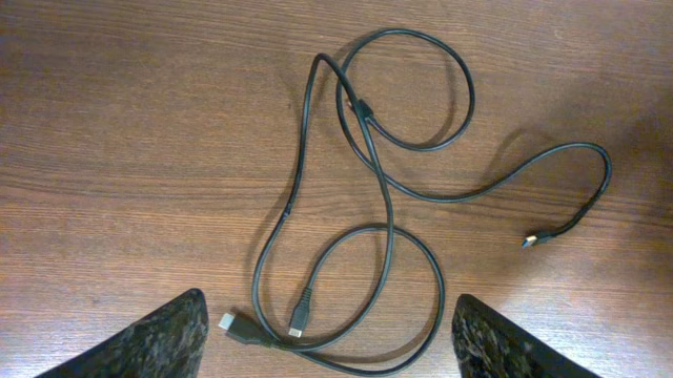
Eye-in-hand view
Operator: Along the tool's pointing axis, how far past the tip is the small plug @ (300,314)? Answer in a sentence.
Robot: The axial distance from the jaws to the small plug @ (300,314) is 16.7 cm.
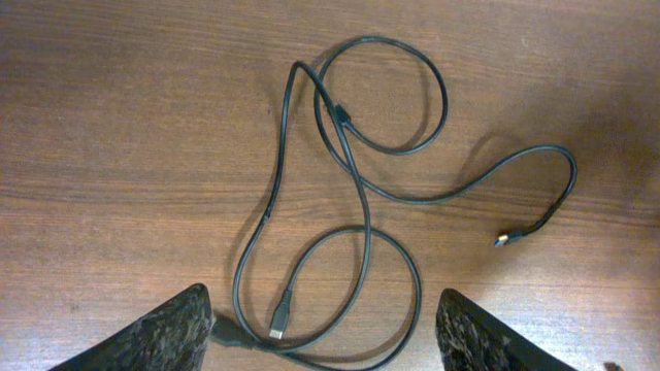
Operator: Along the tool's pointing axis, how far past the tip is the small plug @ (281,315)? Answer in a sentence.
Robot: The axial distance from the jaws to the small plug @ (281,315) is 16.4 cm.
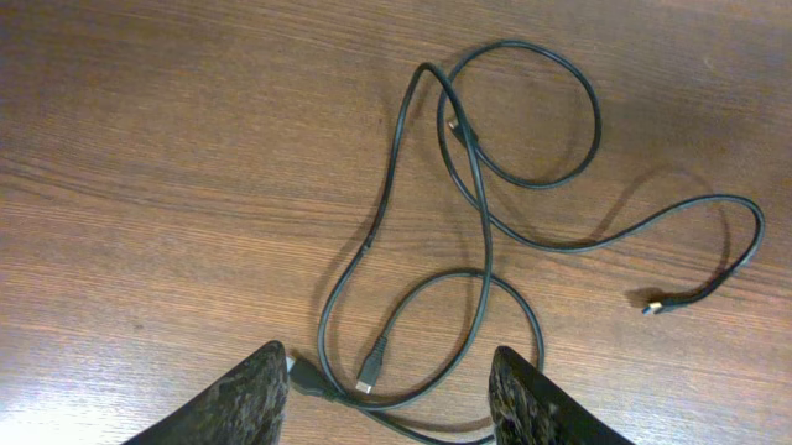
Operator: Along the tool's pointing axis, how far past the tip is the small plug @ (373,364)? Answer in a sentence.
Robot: The axial distance from the jaws to the small plug @ (373,364) is 17.2 cm.
